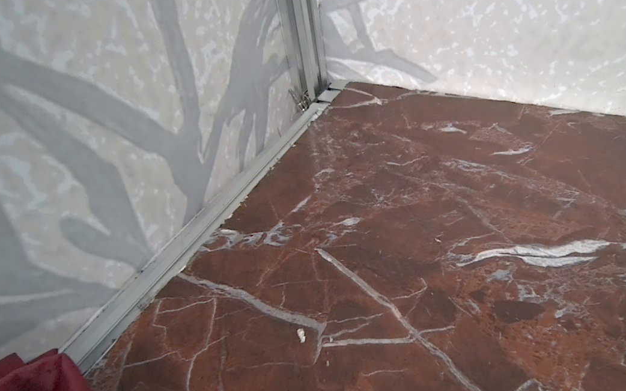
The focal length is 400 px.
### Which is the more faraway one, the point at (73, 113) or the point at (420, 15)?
the point at (420, 15)

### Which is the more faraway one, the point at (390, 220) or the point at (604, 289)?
the point at (390, 220)

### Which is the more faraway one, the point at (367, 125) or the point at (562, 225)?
the point at (367, 125)

